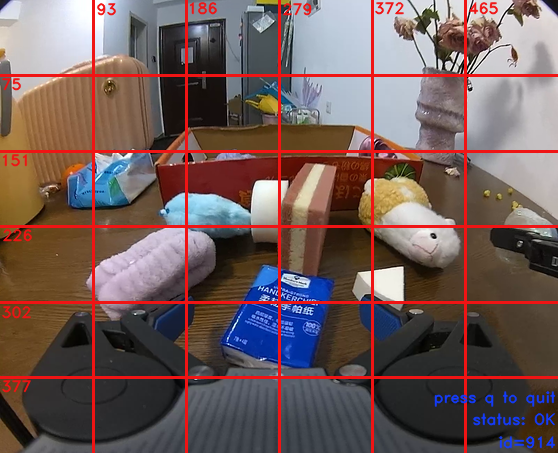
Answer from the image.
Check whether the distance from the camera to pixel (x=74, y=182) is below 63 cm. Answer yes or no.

Yes.

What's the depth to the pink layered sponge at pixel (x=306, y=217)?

About 18.0 cm.

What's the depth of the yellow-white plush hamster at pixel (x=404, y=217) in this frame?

It's roughly 22.3 cm from the lens.

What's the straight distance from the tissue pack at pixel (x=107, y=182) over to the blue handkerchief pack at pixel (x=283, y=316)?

I'd say 32.7 cm.

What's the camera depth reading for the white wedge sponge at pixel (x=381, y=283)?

Roughly 18.4 cm.

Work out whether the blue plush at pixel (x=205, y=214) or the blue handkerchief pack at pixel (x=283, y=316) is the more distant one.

The blue plush sits farther back.

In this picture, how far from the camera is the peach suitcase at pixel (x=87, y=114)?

Around 35.7 cm.

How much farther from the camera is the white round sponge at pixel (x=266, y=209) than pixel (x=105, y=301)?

Approximately 7.7 cm.

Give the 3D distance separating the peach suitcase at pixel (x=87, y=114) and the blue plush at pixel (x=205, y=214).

~39.7 cm

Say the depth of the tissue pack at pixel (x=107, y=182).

I'd estimate 31.9 cm.

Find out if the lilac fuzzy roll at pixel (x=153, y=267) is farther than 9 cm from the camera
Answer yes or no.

Yes.

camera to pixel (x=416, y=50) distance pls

Maybe 75.6 cm.

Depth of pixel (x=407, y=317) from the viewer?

Its depth is about 9.6 cm.

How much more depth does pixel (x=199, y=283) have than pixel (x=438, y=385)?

Estimated 16.4 cm.

